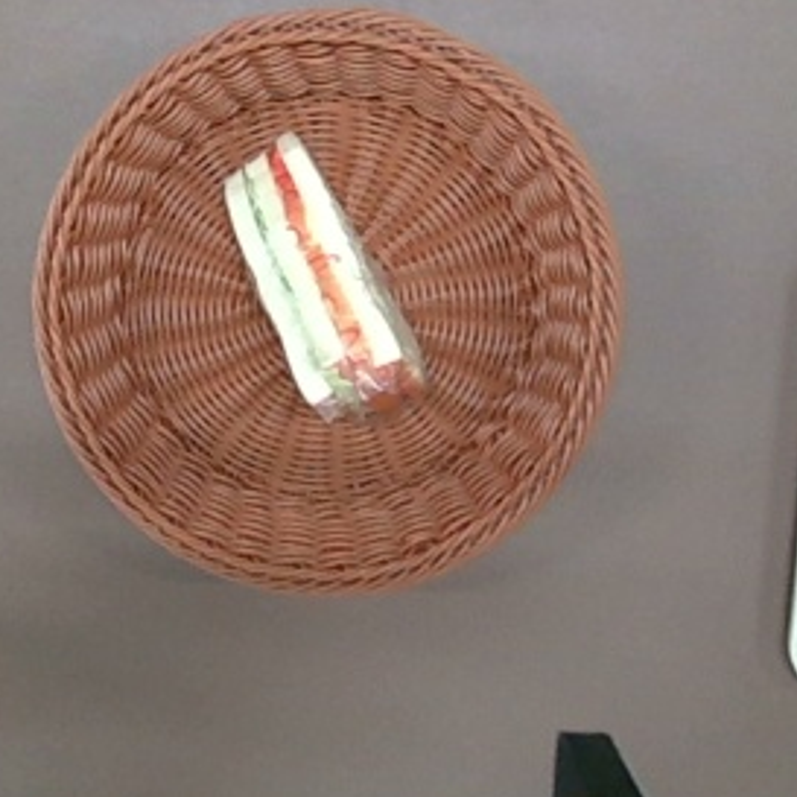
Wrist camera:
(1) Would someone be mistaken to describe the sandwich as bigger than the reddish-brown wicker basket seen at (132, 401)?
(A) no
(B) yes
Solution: (B) yes
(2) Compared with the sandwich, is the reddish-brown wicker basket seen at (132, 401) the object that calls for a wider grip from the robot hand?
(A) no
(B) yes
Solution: (B) yes
